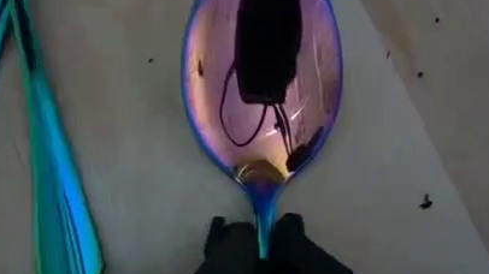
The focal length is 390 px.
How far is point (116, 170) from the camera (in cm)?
10.9
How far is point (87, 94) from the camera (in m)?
0.113
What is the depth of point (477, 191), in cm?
10.4
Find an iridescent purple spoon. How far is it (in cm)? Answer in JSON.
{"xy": [260, 63], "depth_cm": 9.7}
